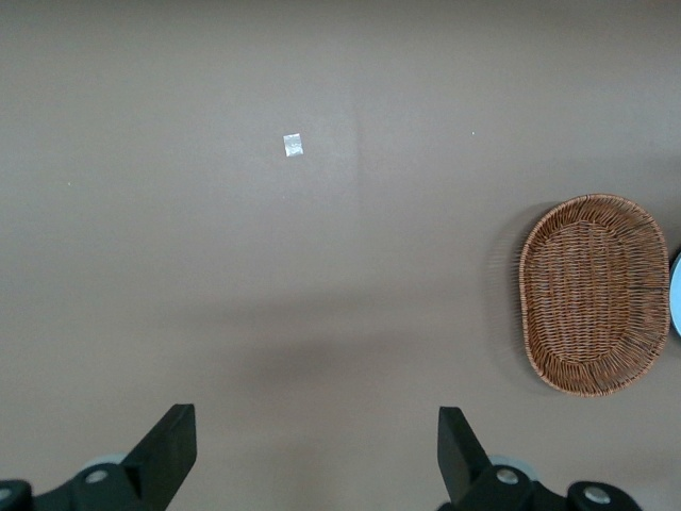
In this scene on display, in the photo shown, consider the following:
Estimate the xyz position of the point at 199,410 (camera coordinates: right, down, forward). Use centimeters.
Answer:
(-21.8, 22.6, 62.2)

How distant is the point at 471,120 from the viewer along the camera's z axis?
1.953 ft

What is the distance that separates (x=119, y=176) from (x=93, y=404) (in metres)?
0.340

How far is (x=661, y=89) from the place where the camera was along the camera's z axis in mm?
608

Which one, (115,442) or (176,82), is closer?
(176,82)

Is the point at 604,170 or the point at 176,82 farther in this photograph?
the point at 604,170

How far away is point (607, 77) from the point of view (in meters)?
0.599

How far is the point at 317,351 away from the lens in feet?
2.039

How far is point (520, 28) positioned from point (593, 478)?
705 mm

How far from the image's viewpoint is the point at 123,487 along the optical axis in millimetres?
90

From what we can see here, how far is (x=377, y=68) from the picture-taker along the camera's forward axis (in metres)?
0.579

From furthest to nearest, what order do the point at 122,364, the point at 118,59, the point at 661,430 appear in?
the point at 661,430
the point at 122,364
the point at 118,59

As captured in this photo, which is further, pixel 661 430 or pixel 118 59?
pixel 661 430

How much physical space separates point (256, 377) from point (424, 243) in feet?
1.053

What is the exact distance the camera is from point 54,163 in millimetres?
572

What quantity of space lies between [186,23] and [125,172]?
8.73 inches

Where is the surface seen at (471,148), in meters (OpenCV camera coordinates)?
(0.187, -0.164, 0.600)

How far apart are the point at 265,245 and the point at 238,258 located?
0.141 ft

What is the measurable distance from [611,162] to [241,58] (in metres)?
0.563

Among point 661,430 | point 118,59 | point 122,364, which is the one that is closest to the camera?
point 118,59

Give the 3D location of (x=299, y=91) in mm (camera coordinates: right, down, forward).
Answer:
(-62, -239, 577)

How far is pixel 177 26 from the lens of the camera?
561mm

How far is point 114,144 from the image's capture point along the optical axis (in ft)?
1.881
